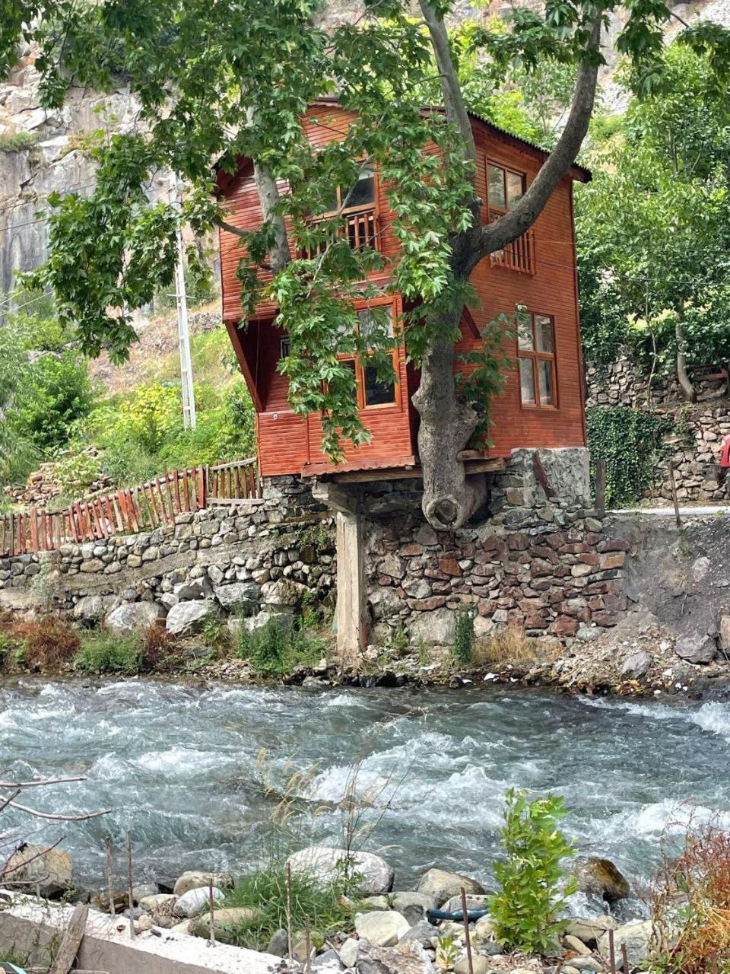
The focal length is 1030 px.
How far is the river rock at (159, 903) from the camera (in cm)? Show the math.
Edges: (138, 903), (174, 905)
Actual size ≈ 22.5 cm
Size in pixels = √((174 − 138)² + (905 − 903)²) = 36 px
Depth = focal length × actual size / size in pixels = 1030 × 22.5 / 36 = 643.8 cm
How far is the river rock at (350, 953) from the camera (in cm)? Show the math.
Edges: (349, 938), (349, 968)
Actual size ≈ 15.3 cm
Size in pixels = 968 − 938 = 30 px
Depth = focal length × actual size / size in pixels = 1030 × 15.3 / 30 = 525.3 cm
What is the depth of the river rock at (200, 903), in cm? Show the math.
Edges: (174, 913), (219, 888)
Actual size ≈ 31.4 cm
Size in pixels = √((219 − 174)² + (913 − 888)²) = 51 px
Depth = focal length × actual size / size in pixels = 1030 × 31.4 / 51 = 634.2 cm
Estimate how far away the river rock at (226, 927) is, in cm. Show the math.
Edges: (194, 922), (255, 922)
Actual size ≈ 33.6 cm
Size in pixels = 255 − 194 = 61 px
Depth = focal length × actual size / size in pixels = 1030 × 33.6 / 61 = 567.3 cm
